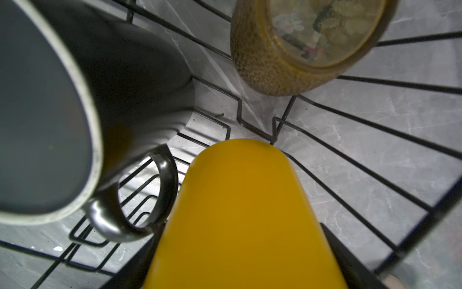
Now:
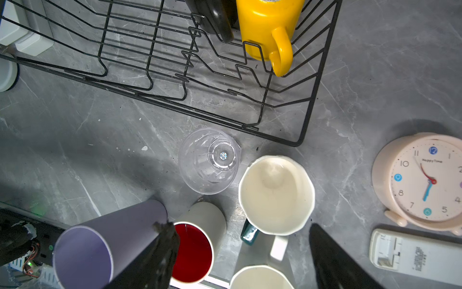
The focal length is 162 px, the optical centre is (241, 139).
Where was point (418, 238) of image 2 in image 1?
out of view
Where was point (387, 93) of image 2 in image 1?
[372, 232]
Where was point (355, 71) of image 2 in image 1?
[348, 206]
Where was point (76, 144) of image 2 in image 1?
out of view
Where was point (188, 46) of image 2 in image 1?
hidden
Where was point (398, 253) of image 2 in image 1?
out of view
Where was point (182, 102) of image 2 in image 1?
hidden
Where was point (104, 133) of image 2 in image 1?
out of view
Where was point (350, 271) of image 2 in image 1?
on the gripper
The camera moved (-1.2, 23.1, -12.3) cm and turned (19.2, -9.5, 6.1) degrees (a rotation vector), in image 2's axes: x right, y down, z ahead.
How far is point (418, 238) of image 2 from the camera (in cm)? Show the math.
Match in image 1: out of view, so can't triangulate
Depth by eye ≈ 24.4 cm
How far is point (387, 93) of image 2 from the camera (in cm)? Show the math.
Match in image 1: (372, 232)
Lens distortion: small, but non-square pixels can throw off triangulation
Depth by eye ≈ 26.4 cm
